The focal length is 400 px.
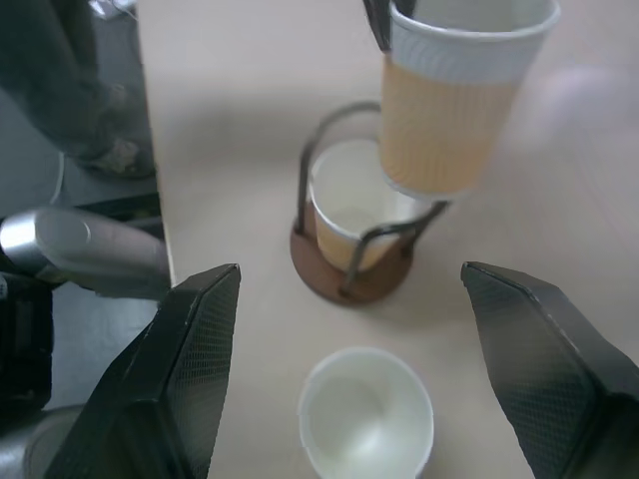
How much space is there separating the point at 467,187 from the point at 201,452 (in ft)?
0.59

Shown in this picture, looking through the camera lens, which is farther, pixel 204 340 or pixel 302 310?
pixel 302 310

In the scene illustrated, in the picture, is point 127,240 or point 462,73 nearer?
point 462,73

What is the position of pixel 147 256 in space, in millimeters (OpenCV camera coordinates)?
(-194, 20, 457)

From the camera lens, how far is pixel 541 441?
0.07 meters

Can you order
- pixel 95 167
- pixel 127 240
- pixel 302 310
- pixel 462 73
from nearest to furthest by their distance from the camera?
pixel 462 73 → pixel 302 310 → pixel 127 240 → pixel 95 167

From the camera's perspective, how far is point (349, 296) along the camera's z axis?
1.021 feet

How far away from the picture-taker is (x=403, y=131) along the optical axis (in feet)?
0.61

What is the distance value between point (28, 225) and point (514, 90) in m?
0.41

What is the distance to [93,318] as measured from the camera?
3.214ft

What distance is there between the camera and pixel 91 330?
0.97 m

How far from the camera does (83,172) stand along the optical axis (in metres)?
1.12

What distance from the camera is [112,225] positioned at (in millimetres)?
433

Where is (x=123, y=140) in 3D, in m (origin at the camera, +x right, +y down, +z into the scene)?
(-0.530, -0.276, 1.087)

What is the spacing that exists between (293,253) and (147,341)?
26.0 cm

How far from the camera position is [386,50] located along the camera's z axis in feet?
0.55

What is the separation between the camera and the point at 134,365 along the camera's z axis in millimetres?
61

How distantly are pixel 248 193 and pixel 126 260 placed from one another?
18.1 cm

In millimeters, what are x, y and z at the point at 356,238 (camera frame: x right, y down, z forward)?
(25, -1, 236)

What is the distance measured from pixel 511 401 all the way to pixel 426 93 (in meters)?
0.13

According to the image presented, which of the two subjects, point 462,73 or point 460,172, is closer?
point 462,73

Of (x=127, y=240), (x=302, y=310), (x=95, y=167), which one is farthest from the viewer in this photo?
(x=95, y=167)

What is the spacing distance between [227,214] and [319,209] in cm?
12.4
